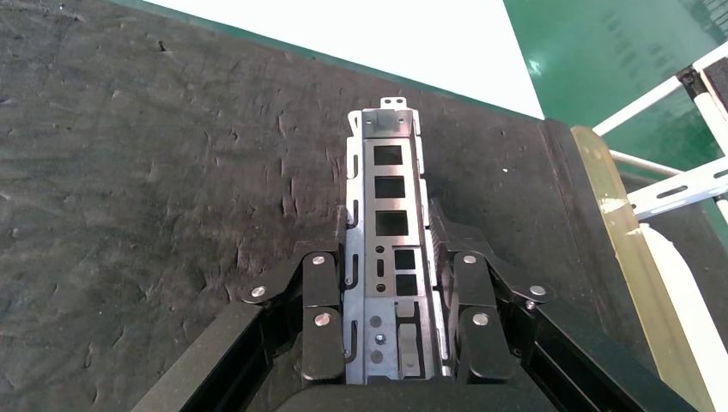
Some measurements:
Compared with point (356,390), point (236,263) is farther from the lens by 75 millimetres.
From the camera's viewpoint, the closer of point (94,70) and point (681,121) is point (94,70).
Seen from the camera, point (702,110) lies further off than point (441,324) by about 603 millimetres.
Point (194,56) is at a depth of 177 millimetres.
